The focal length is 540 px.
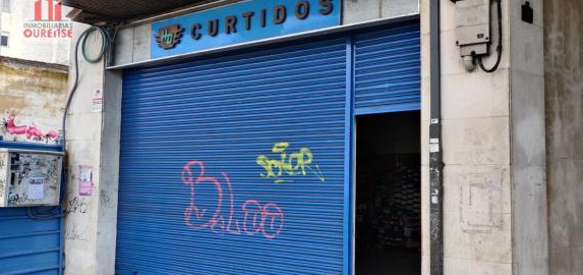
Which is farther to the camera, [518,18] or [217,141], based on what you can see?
[217,141]

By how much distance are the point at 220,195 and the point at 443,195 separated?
3517mm

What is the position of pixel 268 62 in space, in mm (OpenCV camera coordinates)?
(-320, -1022, 7421)

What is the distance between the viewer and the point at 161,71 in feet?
28.8

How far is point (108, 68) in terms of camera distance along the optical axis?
9.10m

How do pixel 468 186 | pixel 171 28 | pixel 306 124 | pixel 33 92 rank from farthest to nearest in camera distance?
pixel 33 92, pixel 171 28, pixel 306 124, pixel 468 186

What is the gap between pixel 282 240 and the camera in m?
7.01

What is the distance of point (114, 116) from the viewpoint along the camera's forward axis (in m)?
9.17

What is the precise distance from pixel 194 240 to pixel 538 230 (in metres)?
4.75

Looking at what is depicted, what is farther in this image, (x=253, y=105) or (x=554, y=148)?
(x=253, y=105)

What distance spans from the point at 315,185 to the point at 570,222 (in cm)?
288

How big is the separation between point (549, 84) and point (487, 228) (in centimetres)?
183

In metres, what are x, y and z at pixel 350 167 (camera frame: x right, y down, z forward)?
(0.71, 0.36, 6.50)

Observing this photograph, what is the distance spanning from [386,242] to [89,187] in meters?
6.64

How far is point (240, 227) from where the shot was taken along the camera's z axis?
7472mm

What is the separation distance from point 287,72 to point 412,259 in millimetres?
5502

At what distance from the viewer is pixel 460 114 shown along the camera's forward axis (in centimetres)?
526

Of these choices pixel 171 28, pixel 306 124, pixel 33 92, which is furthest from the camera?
pixel 33 92

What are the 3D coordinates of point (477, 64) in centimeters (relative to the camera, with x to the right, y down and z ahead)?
(178, -69, 517)

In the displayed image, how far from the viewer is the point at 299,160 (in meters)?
6.96

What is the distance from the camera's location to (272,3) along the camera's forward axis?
7.10 m

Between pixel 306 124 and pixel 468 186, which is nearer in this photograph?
pixel 468 186

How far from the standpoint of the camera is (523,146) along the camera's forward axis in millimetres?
5134
